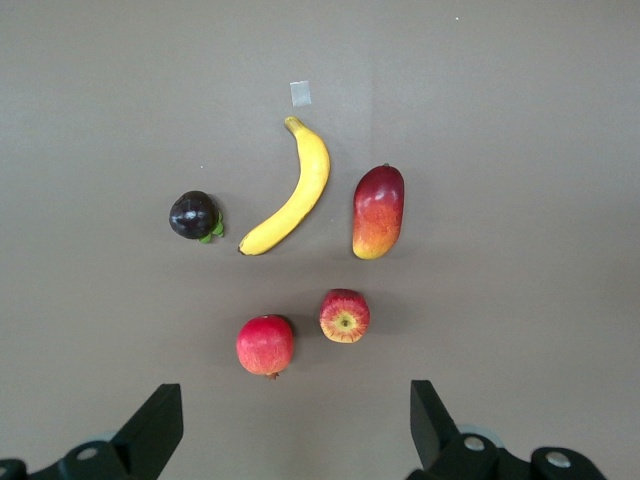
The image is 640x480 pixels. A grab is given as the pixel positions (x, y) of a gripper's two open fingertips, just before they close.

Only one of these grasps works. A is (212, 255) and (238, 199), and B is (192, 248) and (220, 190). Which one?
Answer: B

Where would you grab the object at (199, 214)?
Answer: [[183, 185], [210, 246]]

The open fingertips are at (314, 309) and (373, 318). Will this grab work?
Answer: Yes

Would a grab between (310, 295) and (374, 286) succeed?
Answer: No

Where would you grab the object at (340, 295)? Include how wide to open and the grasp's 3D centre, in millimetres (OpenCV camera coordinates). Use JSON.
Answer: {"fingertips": [[312, 315], [376, 310]], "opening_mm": 85, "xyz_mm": [29, 92, 521]}

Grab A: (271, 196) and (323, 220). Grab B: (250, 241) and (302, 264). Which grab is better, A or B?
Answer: A

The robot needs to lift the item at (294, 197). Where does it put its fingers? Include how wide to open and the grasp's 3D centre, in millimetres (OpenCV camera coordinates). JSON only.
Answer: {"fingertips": [[282, 192], [322, 208]], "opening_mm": 57, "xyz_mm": [-27, -58, 516]}

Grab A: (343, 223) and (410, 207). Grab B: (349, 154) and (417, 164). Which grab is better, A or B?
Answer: A

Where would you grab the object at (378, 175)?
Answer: [[345, 211], [408, 212]]

